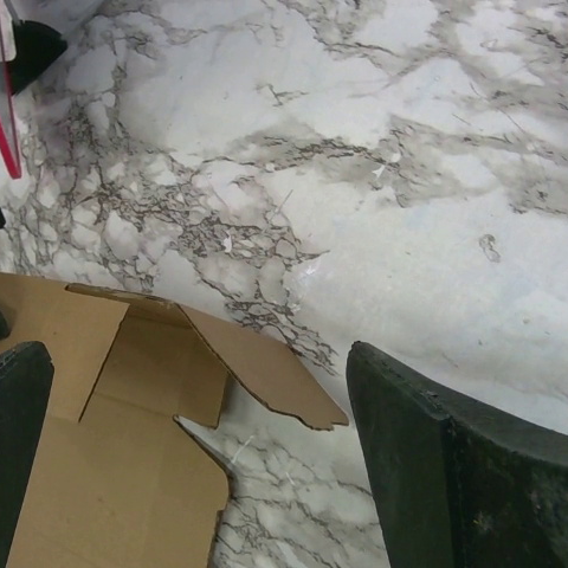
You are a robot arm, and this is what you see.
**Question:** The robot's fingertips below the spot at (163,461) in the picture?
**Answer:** no

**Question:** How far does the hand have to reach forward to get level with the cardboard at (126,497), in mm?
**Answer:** 11

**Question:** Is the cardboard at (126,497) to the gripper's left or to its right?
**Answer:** left

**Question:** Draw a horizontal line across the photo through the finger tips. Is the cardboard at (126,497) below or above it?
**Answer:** below

